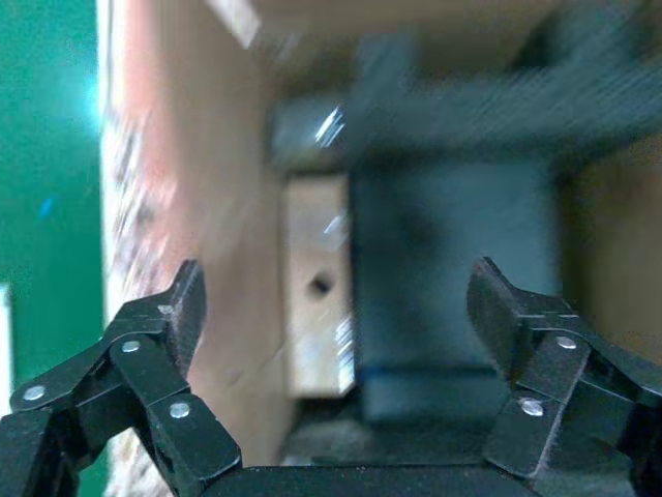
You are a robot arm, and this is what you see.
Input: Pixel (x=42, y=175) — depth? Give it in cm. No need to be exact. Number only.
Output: 42
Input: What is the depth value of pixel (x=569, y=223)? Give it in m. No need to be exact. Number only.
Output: 0.37
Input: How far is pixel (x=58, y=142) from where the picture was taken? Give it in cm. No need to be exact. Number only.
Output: 41
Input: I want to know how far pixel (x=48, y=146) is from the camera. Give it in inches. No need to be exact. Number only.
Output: 16
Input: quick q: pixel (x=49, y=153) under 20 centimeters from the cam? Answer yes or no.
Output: No.
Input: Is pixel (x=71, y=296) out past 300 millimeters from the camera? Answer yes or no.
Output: Yes.
